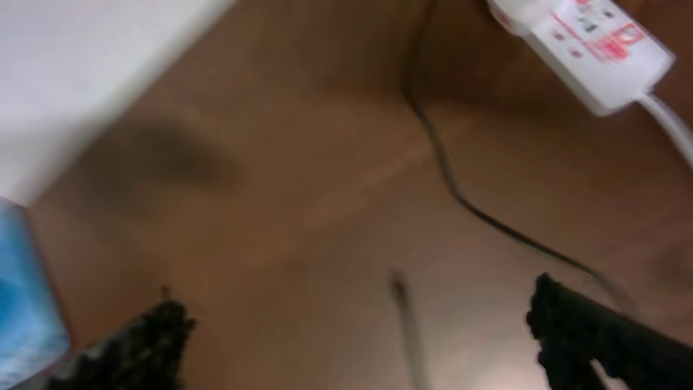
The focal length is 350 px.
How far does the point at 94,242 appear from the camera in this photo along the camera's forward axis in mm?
542

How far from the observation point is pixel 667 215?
29.6 centimetres

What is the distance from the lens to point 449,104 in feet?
1.215

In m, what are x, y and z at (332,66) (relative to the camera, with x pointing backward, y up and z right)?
(-0.427, 0.154, -0.012)

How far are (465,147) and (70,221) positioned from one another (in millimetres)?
612

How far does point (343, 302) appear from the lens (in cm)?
38.8

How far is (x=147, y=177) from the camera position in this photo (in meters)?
0.517

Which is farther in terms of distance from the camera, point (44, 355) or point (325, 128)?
point (44, 355)

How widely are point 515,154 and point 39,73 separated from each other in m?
0.575

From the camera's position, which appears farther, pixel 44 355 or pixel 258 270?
pixel 44 355

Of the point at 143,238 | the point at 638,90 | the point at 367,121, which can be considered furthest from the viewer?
the point at 143,238

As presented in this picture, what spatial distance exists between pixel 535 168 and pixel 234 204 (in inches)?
13.74

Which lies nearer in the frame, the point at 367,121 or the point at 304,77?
the point at 367,121

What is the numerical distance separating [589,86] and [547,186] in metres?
0.094

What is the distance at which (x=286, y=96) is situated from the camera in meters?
0.445

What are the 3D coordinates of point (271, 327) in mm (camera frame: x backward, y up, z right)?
(-417, -160, -86)

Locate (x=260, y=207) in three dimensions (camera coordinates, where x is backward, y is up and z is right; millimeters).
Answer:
(-440, -18, -104)

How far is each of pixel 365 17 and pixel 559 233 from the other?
0.316m

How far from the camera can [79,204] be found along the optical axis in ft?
1.850

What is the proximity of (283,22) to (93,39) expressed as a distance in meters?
0.240

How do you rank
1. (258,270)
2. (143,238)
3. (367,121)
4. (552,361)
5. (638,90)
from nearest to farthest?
(552,361) → (638,90) → (367,121) → (258,270) → (143,238)

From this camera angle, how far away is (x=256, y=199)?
1.458ft

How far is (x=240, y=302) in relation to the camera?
0.435m
